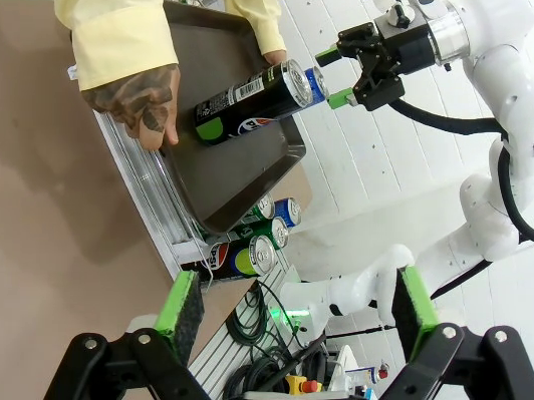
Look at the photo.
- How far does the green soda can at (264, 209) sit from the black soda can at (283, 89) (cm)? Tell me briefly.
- About 18.9 centimetres apart.
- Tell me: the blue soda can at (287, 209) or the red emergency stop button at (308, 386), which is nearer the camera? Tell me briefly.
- It looks like the blue soda can is nearer.
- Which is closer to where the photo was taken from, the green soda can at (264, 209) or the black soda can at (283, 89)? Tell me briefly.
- Should be the black soda can.
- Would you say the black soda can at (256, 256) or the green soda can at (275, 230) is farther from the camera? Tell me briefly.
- Looks like the green soda can.
